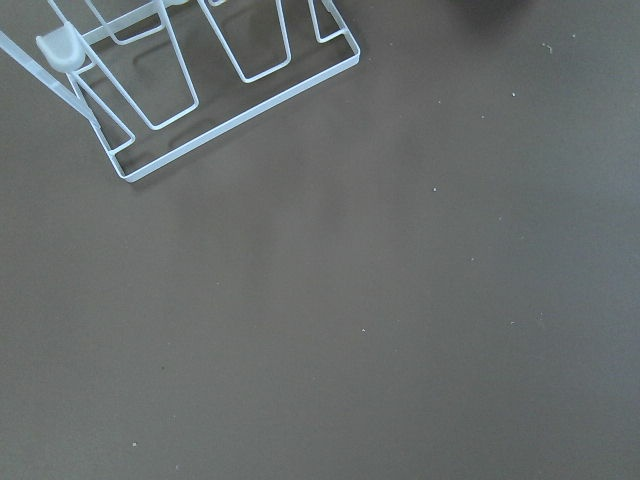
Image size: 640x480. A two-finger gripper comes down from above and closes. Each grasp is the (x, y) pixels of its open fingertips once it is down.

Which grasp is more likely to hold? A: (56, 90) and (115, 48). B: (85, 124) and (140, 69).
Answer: A

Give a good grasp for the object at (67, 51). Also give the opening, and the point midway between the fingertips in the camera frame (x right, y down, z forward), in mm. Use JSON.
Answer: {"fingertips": [[57, 96], [115, 44]], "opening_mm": 45, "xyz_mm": [-136, -100, 270]}

